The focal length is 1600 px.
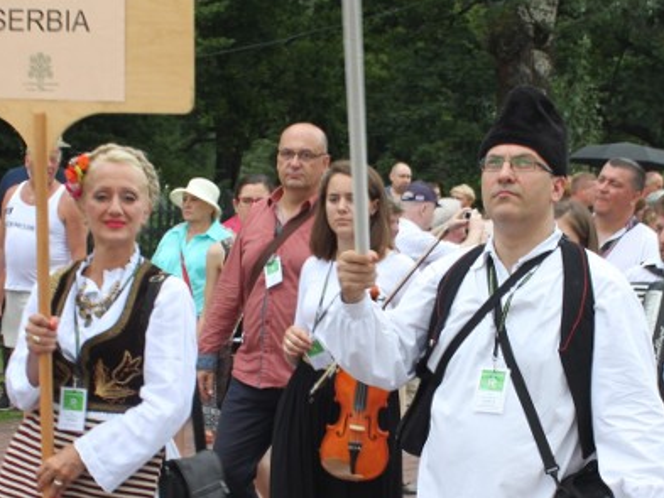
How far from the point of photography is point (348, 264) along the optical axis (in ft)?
13.0

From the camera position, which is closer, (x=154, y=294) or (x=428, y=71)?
(x=154, y=294)

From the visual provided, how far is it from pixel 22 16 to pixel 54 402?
3.80ft

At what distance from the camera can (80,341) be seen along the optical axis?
4.82m

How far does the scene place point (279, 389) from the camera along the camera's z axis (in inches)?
270

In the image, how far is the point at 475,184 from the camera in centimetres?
3255

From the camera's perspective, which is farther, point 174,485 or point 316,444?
point 316,444

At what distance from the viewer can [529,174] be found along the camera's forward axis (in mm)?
4176

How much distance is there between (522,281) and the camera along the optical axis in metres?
4.09

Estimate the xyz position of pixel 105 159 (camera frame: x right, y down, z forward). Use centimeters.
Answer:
(-70, -27, 499)

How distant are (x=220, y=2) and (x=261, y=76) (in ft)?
12.1

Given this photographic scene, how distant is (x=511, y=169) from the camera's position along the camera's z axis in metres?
4.17

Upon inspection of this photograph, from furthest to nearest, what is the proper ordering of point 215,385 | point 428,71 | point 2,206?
1. point 428,71
2. point 2,206
3. point 215,385

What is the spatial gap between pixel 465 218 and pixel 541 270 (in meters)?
5.58

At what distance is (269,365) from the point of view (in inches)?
269

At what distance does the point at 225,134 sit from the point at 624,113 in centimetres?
910

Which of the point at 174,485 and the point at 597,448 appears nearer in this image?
the point at 597,448

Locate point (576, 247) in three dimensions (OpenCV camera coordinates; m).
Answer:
(0.64, 0.00, 4.16)

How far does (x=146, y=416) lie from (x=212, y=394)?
3.95 meters

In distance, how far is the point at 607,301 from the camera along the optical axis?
405cm

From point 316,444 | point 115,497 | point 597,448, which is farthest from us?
point 316,444

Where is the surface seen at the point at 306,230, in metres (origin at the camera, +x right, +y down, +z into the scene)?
(-0.11, -0.08, 7.04)

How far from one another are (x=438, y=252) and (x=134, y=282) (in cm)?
374
